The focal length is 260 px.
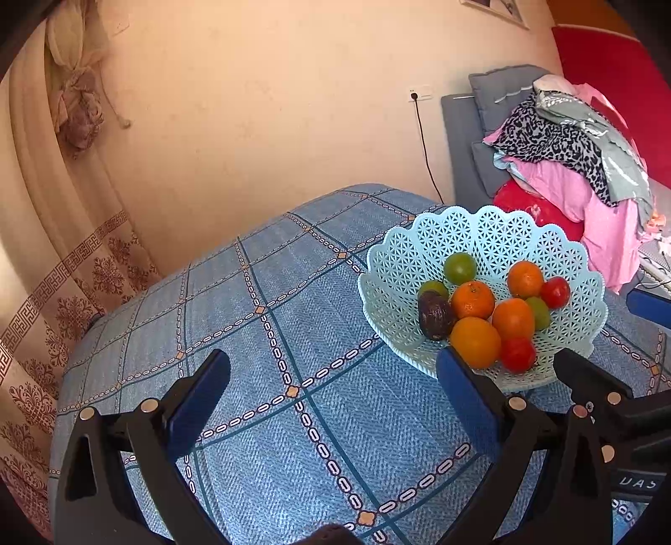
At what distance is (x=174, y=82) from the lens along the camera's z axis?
67.7 centimetres

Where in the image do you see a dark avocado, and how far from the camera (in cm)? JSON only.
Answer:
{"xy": [436, 314], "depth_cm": 17.9}

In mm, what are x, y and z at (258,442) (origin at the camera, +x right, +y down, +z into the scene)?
(-62, 138, 175)

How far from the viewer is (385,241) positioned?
24.7 cm

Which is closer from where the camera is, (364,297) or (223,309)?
(364,297)

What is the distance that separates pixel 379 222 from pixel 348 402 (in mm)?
270

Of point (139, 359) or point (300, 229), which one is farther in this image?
point (300, 229)

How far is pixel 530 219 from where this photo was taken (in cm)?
20.8

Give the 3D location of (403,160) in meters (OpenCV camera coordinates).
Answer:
(0.374, -0.621, 1.242)

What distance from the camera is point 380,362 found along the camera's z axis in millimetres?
209

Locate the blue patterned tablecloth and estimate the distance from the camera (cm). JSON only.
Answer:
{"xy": [269, 335], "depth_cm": 27.4}

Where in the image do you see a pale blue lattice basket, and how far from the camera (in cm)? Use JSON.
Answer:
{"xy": [495, 234], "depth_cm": 24.2}

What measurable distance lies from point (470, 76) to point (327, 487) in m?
1.632

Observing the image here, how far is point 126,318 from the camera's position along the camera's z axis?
0.389 m

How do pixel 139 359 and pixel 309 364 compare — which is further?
pixel 139 359

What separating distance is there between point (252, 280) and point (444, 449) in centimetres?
32.0

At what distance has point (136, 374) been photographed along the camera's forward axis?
0.261 m

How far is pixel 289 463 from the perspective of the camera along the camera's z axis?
0.156 meters

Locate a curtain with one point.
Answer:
[55, 234]

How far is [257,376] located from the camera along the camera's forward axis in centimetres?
23.0

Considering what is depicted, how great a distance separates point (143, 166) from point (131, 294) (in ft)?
1.815
